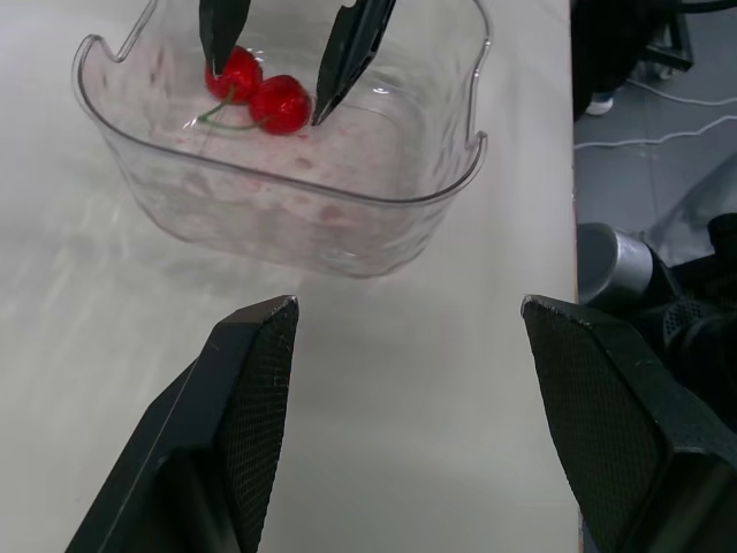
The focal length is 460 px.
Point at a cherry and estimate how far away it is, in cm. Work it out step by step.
Pixel: (242, 77)
Endpoints: (213, 94), (257, 62)
Size in the image = sqrt((257 - 213)**2 + (94 - 62)**2) = 54 px
Physical size ~ 3.0 cm
Distance = focal length * physical size / size in the image = 460 * 3.0 / 54 = 25.6 cm
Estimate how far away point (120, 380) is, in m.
0.178
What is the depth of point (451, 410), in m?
0.196
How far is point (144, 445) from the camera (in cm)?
6.1
